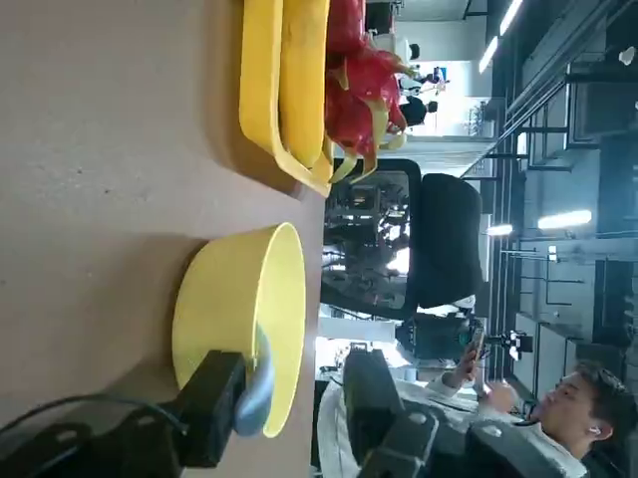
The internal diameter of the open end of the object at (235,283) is 11.3 centimetres.
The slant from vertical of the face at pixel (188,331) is 16 degrees.
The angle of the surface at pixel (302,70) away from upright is 13 degrees.
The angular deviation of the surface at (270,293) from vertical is 28 degrees.
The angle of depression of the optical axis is 10 degrees.
